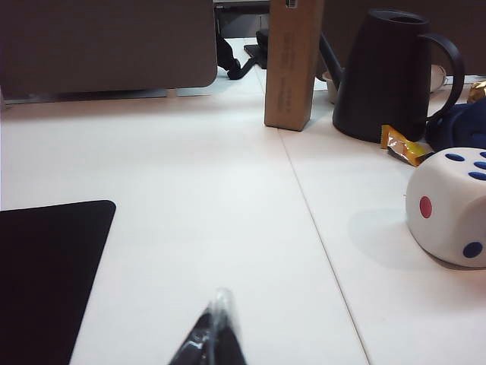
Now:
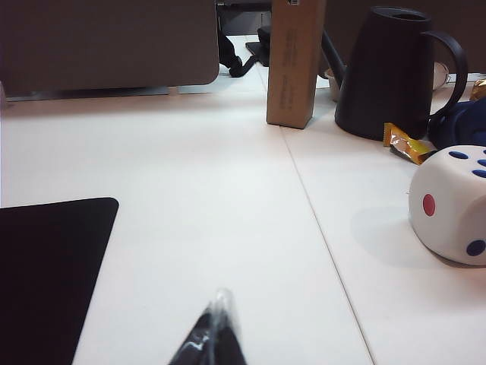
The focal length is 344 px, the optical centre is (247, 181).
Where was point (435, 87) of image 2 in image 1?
[432, 90]
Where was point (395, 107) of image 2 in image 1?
[392, 109]
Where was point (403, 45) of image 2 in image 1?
[400, 47]
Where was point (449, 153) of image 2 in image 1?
[446, 155]
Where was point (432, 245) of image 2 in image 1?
[429, 248]
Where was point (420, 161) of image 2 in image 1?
[417, 163]
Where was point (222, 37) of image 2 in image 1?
[220, 40]
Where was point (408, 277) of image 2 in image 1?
[405, 279]
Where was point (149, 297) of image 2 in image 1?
[147, 300]
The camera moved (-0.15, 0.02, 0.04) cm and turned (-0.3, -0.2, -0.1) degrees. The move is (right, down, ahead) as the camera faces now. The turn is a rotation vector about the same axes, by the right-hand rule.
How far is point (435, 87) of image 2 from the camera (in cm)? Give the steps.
Match in image 1: (432, 90)
Lens distortion: small
With the camera's turn undone = (432, 90) rotated by (0.3, 0.2, 0.1) degrees = (434, 88)
Disparity in x = 434 - 435 = -1 px, too small to triangulate
Depth by eye ≈ 70.5 cm
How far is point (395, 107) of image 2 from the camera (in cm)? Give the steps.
Match in image 1: (392, 109)
Lens distortion: small
With the camera's turn undone = (392, 109) rotated by (0.3, 0.2, 0.1) degrees = (394, 107)
Disparity in x = 394 - 395 = -1 px, too small to triangulate
Depth by eye ≈ 50.5 cm
